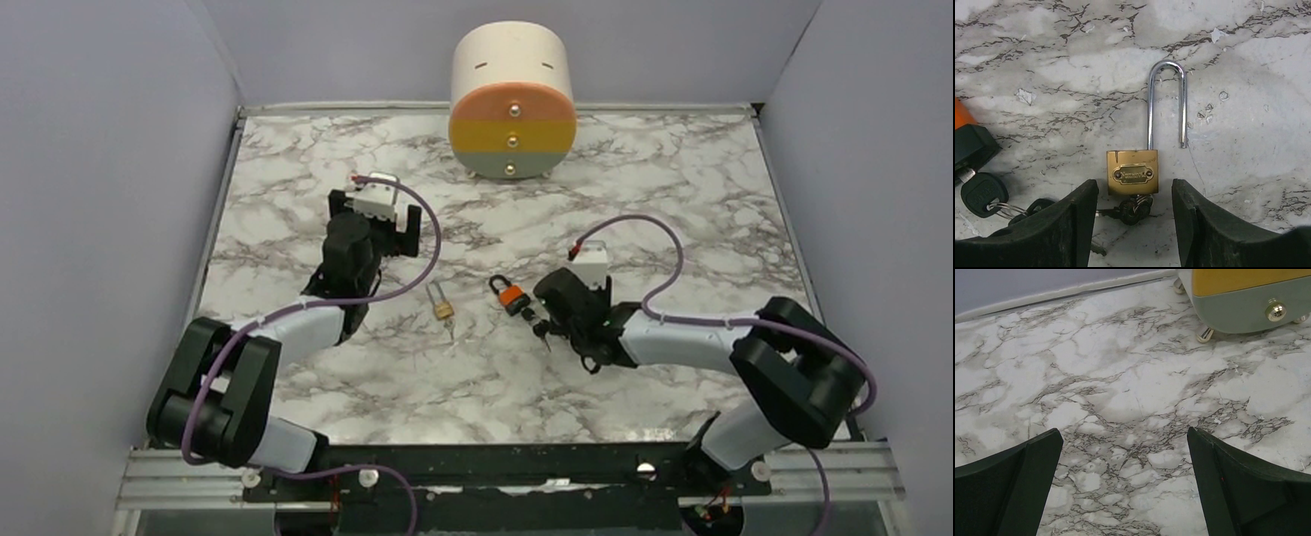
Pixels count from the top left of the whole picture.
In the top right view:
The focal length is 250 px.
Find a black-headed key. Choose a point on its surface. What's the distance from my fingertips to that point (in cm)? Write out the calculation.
Where the fingertips would meet: at (1134, 183), depth ≈ 14.9 cm
Black-headed key: at (983, 192), depth ≈ 13.6 cm
Forward = object depth − fingertip depth = 13.6 − 14.9 = -1.3 cm
Right of the fingertips ≈ -8.2 cm
Down from the fingertips ≈ 0.3 cm
Straight-line distance = √(forward² + right² + down²) = √((-1.3)² + (-8.2)² + 0.3²) = 8.3 cm
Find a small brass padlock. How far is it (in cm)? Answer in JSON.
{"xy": [1133, 172], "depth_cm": 15.0}
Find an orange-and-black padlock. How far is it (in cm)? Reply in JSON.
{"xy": [961, 152], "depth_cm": 12.7}
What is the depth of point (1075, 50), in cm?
14.9
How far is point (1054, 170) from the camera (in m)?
0.15
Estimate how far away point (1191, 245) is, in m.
0.09
